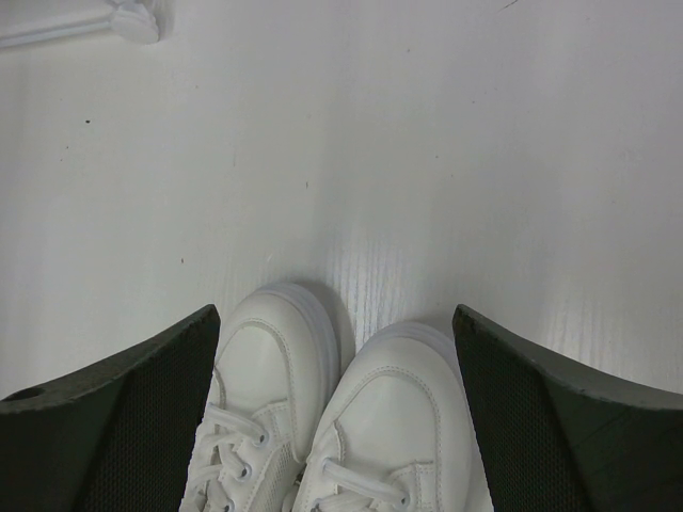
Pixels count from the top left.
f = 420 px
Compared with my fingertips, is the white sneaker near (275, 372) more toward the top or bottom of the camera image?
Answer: Bottom.
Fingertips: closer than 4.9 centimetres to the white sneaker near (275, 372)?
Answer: No.
